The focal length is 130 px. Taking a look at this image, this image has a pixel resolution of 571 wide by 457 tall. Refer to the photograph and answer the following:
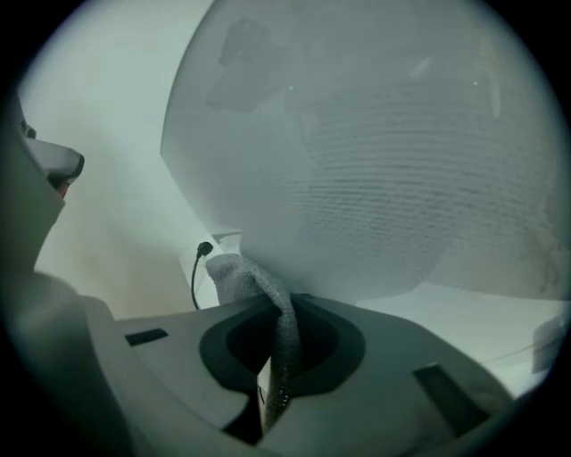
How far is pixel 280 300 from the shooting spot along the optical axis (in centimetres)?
8.7

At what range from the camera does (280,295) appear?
89mm

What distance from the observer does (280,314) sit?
0.09 m

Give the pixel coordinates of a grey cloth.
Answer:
(243, 273)

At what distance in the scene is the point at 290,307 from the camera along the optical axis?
0.09 meters

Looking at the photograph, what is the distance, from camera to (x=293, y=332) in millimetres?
82

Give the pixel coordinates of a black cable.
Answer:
(194, 269)

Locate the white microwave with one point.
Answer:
[376,161]
